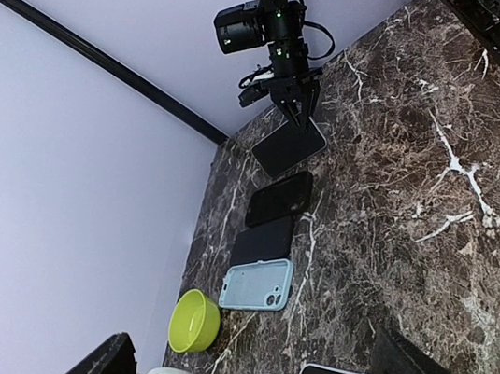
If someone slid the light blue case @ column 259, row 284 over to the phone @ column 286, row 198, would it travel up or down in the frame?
Up

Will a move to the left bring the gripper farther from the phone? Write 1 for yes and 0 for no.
1

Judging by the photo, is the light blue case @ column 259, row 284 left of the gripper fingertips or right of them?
Right

